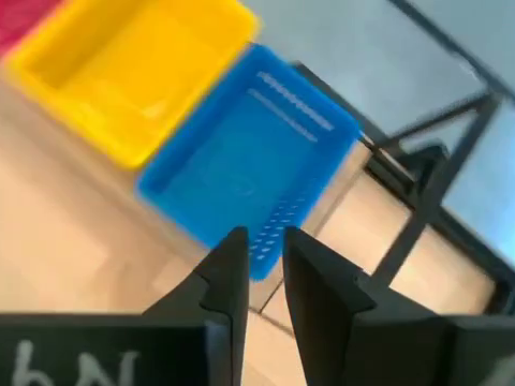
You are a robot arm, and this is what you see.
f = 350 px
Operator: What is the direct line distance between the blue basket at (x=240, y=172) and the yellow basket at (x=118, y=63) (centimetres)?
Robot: 14.5 centimetres
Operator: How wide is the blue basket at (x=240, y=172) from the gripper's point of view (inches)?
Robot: 4.4 inches
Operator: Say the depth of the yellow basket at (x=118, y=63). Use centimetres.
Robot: 30.5 centimetres
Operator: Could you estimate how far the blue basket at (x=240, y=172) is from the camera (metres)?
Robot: 0.315 metres
